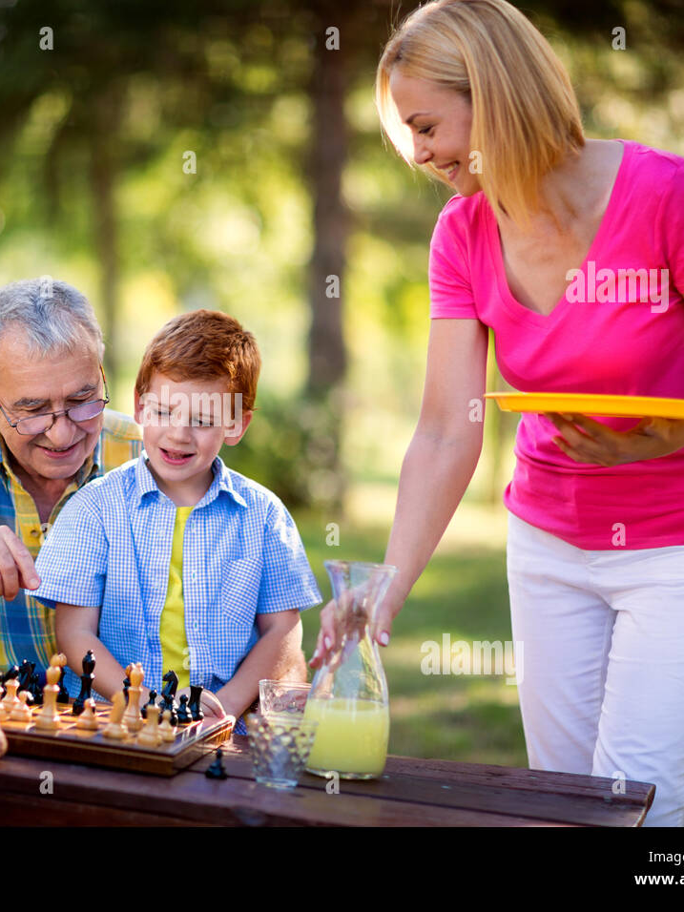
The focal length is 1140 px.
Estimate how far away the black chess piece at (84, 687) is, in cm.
251.6
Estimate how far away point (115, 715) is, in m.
2.369
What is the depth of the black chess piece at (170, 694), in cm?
251.4
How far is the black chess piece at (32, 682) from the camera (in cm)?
264.1
